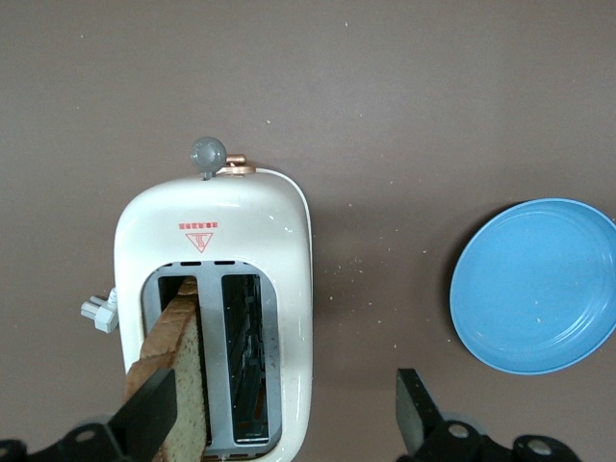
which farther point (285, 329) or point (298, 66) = Point (298, 66)
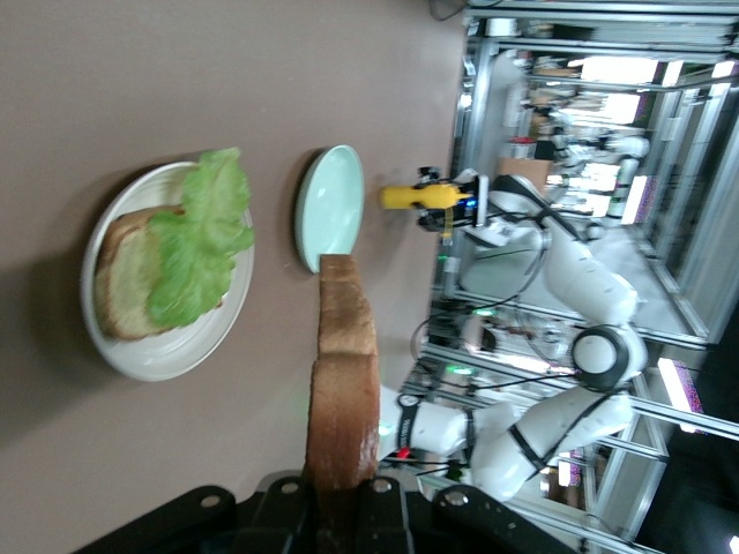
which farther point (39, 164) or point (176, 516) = Point (39, 164)
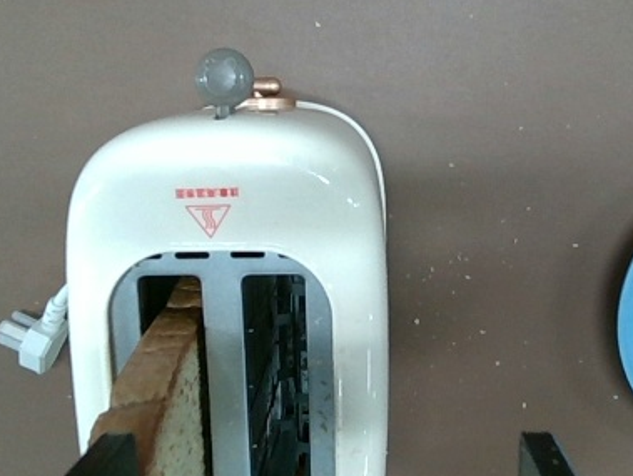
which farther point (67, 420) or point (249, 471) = Point (67, 420)
